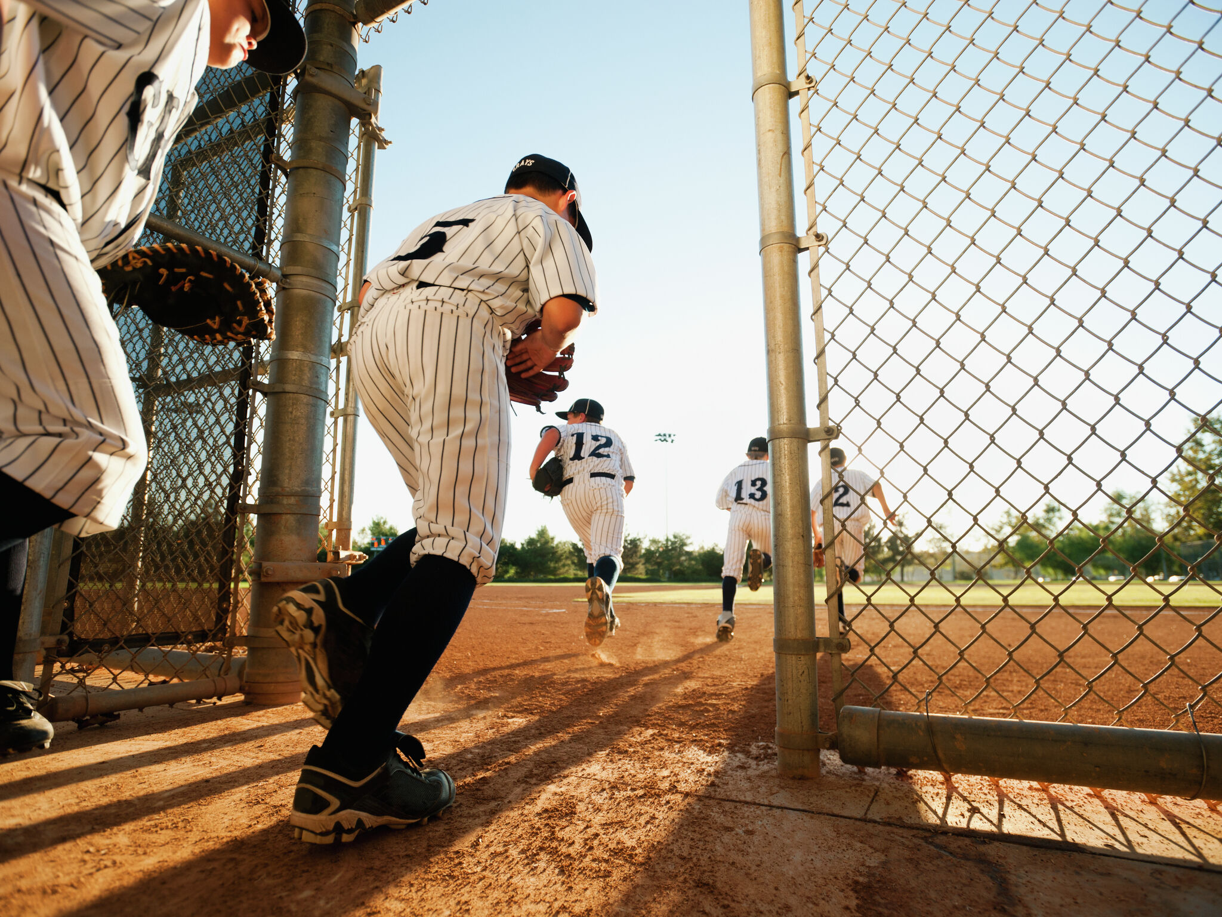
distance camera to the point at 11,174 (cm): 80.2
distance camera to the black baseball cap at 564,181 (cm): 150.3
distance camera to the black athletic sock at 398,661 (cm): 105.4
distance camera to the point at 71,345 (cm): 83.6
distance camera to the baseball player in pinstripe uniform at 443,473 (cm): 115.3
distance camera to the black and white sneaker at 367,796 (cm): 103.5
